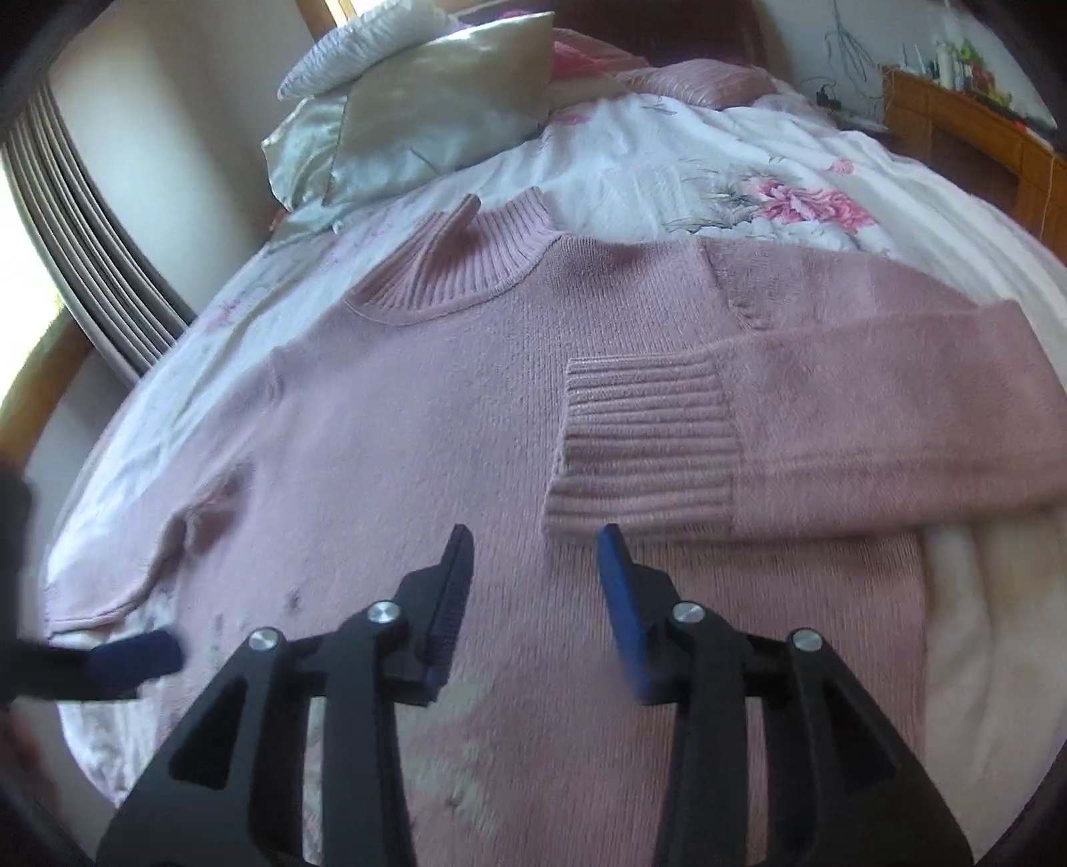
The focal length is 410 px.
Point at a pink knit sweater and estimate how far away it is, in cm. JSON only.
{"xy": [520, 381], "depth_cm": 22.3}
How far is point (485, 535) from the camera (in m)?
0.18
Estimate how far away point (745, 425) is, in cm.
16.4
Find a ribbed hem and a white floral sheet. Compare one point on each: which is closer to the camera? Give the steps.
Ribbed hem: at (650, 443), depth ≈ 17.3 cm
White floral sheet: at (635, 167), depth ≈ 38.0 cm
Comparison: 17.3 < 38.0
Answer: ribbed hem
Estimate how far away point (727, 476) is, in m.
0.15
